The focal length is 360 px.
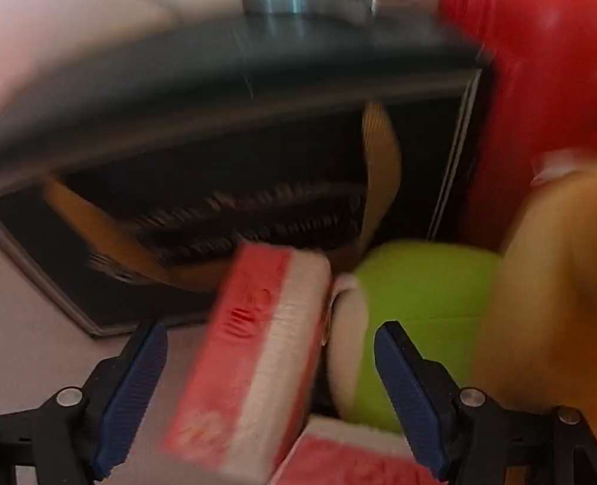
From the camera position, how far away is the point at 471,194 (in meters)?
0.21

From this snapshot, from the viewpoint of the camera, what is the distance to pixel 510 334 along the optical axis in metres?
0.09

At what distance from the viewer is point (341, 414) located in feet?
0.51

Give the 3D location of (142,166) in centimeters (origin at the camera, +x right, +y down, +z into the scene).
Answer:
(-6.8, -3.3, 14.7)

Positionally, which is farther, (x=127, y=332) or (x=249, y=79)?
(x=127, y=332)

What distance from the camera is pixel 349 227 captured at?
0.676 ft

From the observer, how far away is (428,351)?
0.462ft

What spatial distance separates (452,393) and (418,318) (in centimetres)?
7.5

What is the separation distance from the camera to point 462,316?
14.1 cm

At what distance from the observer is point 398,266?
167 mm

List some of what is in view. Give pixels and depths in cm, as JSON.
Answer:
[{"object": "black case", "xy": [210, 97], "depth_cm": 13.3}, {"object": "red-and-white box", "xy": [263, 363], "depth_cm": 15.5}]

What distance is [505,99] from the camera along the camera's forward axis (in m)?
0.16

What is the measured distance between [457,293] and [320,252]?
8.9 cm

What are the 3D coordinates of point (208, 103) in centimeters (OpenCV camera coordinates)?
(-3.5, -5.6, 13.4)

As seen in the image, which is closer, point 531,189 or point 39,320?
point 531,189

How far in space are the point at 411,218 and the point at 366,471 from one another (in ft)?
0.48

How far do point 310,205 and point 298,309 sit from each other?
5.4 centimetres

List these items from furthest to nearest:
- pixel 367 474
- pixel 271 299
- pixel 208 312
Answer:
pixel 208 312 > pixel 271 299 > pixel 367 474
